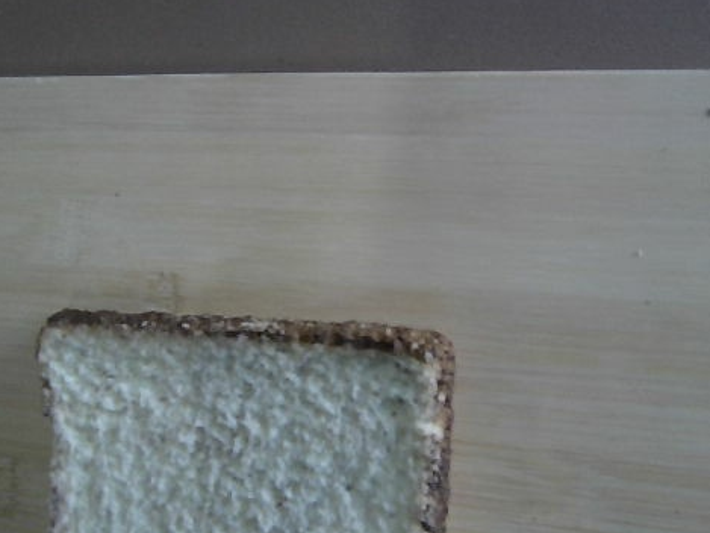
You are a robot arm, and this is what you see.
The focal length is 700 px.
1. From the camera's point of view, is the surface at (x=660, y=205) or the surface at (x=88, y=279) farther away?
The surface at (x=88, y=279).
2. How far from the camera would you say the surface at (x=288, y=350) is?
Approx. 17.6 centimetres.
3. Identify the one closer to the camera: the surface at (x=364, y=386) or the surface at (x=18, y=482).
The surface at (x=364, y=386).
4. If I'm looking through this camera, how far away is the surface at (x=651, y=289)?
Approx. 16.6 centimetres.
